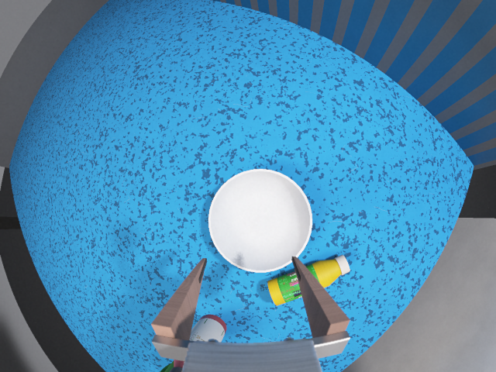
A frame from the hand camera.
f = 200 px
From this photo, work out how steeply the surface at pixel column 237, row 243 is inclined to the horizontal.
45°.
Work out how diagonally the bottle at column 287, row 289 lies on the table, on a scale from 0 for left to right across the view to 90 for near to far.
22°.
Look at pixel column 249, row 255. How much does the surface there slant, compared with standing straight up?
39°.
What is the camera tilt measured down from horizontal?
79°.
